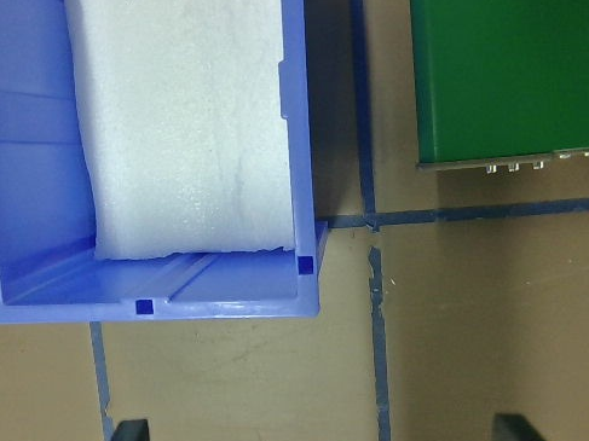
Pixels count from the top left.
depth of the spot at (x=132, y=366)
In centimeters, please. Roughly 48 cm.
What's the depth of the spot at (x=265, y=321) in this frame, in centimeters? I'd estimate 46 cm.
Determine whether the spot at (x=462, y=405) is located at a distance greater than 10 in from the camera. Yes.
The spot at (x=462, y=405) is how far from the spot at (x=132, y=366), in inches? Best guess: 11 in.
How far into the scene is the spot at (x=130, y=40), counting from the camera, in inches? 16 in, roughly.
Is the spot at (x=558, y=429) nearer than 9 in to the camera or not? No.
